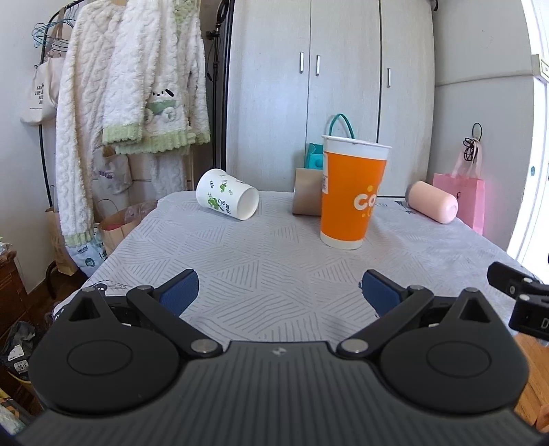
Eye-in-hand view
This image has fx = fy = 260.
nearer to lens (the grey patterned cloth at (275, 261) / the spot at (129, 37)):
The grey patterned cloth at (275, 261).
the tall orange cup at (353, 192) camera range:
291 mm.
camera depth of the brown cup at (306, 197):
394 mm.
the spot at (151, 375) z-depth:
45 mm.
closer to viewer the spot at (374, 141) vs the pink cup at (432, 202):
The pink cup at (432, 202).
sensor-to-spot at (367, 265) distance:
287 mm.
